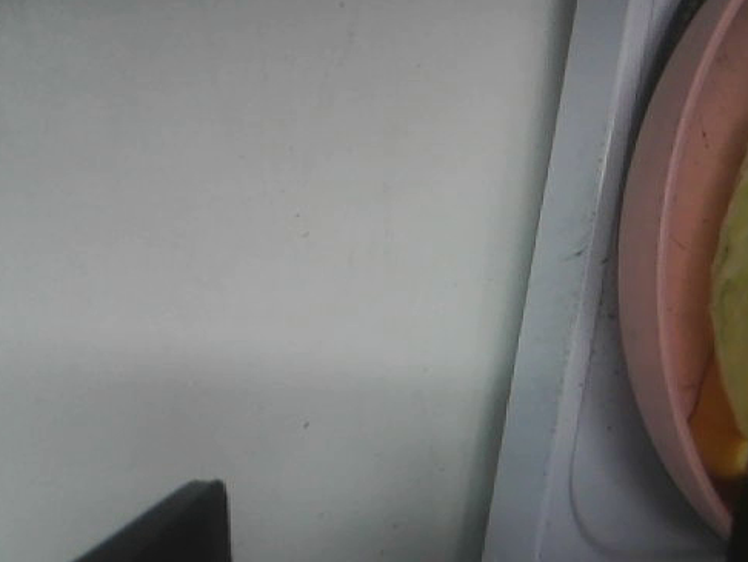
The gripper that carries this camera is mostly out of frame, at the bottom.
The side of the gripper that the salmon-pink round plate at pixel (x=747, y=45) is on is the right.
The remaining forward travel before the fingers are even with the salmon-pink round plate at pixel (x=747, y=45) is 6 inches.
